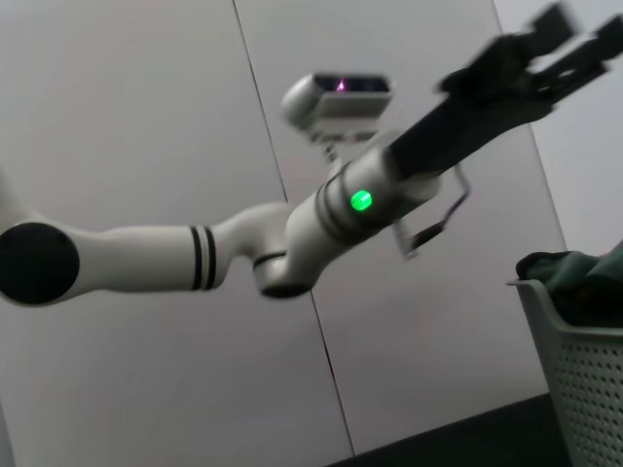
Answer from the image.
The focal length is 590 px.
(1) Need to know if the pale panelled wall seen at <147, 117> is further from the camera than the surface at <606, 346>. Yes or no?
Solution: yes
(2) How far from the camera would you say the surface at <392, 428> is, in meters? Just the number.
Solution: 0.830
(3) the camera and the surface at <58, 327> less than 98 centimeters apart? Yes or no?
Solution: yes
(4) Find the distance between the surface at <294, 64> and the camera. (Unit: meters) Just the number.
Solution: 0.839
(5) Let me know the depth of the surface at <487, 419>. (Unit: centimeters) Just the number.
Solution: 81.5
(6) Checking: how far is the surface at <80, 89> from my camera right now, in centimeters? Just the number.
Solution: 77.3
